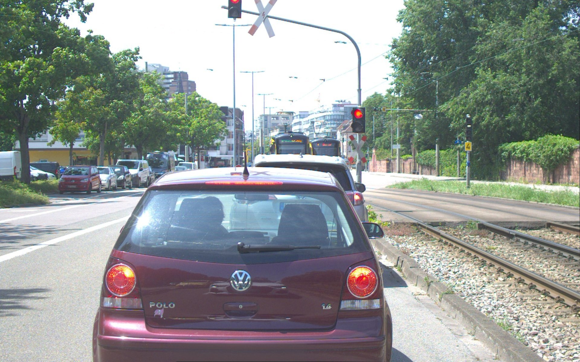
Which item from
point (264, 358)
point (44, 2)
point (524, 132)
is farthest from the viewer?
point (524, 132)

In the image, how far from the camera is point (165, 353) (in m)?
5.19

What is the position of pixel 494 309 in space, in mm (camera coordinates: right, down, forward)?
(2155, 1372, 10807)

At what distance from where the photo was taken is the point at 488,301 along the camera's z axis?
11556 mm

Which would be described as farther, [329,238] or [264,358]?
[329,238]

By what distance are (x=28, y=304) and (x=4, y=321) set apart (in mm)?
1167

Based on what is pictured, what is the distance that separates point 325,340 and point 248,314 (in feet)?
1.35

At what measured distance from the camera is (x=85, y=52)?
48.8 meters

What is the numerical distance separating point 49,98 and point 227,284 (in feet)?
153

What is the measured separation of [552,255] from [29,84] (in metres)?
39.1

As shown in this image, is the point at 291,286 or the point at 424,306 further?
the point at 424,306

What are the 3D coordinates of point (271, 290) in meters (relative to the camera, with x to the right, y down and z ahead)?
(-0.08, 0.57, 5.23)

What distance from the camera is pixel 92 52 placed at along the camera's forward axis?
160ft

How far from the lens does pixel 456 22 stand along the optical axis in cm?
7165

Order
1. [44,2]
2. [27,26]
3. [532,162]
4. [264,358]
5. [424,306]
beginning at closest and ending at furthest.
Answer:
[264,358] < [424,306] < [27,26] < [44,2] < [532,162]

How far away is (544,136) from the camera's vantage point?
6875 centimetres

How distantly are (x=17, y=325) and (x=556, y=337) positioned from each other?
4906mm

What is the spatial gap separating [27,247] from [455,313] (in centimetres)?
956

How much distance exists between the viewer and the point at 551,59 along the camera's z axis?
6671 cm

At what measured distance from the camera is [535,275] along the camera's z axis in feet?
43.5

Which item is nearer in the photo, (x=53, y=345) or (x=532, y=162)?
(x=53, y=345)

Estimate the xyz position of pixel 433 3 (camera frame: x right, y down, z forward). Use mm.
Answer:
(10075, -12002, 71680)

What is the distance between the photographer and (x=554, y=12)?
216 feet
